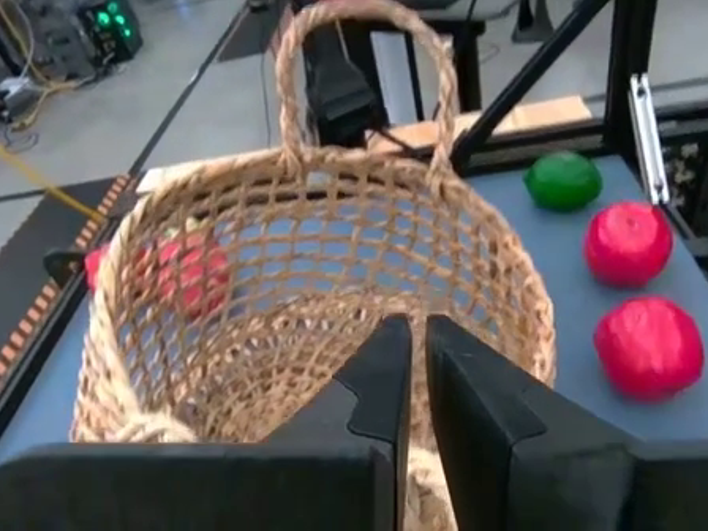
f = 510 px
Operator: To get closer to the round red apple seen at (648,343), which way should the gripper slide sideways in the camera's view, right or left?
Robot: right
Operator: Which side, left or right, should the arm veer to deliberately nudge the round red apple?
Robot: right
